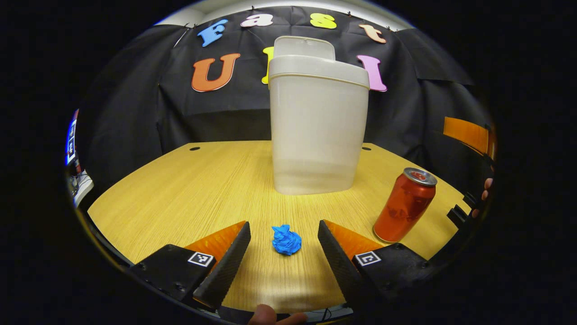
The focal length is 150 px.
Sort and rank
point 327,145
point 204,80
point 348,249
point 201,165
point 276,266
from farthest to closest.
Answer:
point 204,80 > point 201,165 > point 327,145 > point 276,266 > point 348,249

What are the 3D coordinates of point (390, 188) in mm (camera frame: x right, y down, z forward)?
(247, 63, 276)

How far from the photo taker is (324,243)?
0.388 feet

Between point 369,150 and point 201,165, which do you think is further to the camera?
point 369,150

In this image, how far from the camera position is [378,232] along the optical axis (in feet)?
0.490

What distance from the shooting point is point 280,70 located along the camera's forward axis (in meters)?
0.169

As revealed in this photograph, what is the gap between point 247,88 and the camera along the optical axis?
0.602 m

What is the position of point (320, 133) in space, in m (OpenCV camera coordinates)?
(0.054, -0.058, 0.218)

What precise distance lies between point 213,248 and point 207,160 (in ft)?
1.289

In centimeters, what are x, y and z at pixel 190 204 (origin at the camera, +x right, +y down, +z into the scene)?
(-17.6, 8.0, 21.2)

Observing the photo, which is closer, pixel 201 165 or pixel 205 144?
pixel 201 165

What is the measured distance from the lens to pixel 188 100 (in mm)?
586

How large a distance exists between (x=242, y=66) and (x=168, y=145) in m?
0.679

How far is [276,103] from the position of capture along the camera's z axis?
198 mm

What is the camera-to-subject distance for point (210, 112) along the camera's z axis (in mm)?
627

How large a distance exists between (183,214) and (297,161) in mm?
223

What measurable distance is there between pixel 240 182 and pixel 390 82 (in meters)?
0.934

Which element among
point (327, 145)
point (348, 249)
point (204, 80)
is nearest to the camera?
point (348, 249)

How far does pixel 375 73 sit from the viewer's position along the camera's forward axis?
0.515m

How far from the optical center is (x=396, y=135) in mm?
638

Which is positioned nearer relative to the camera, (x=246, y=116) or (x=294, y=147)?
(x=294, y=147)

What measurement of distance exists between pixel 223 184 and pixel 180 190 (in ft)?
0.338

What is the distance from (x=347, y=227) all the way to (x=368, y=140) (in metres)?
0.683
